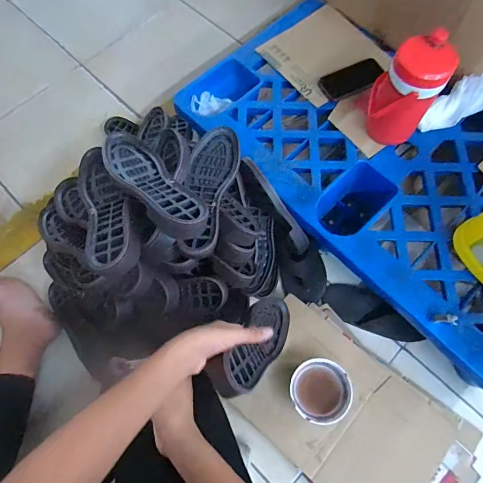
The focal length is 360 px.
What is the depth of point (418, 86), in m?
0.678
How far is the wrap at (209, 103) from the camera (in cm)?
92.8
